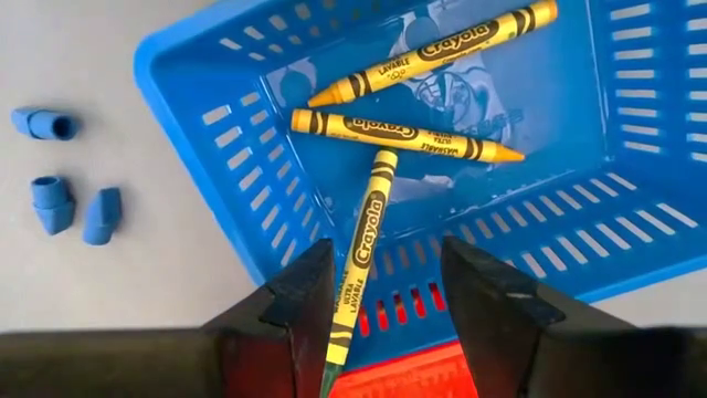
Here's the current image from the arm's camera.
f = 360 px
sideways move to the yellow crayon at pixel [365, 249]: left: 6 millimetres
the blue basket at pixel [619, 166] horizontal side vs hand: right
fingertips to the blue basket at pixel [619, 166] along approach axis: 46 millimetres
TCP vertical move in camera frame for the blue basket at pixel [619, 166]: up
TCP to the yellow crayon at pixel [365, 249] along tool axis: 14 millimetres
